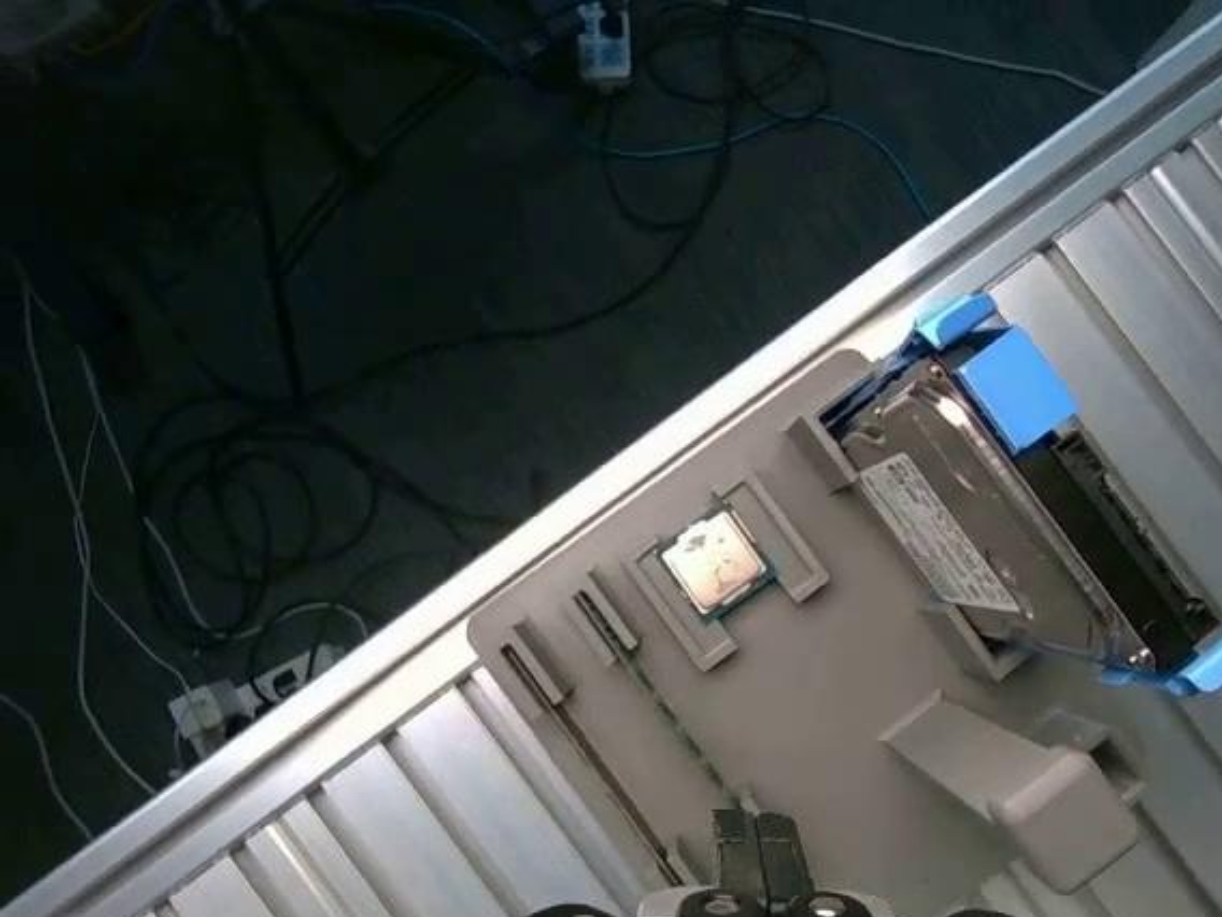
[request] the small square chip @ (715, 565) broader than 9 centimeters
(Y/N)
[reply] N.
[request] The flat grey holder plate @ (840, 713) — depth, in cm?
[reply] 35.9 centimeters, roughly.
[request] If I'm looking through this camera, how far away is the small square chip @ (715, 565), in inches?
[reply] The camera is 13.7 inches from the small square chip @ (715, 565).
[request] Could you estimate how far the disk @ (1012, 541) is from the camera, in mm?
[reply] About 238 millimeters from the camera.
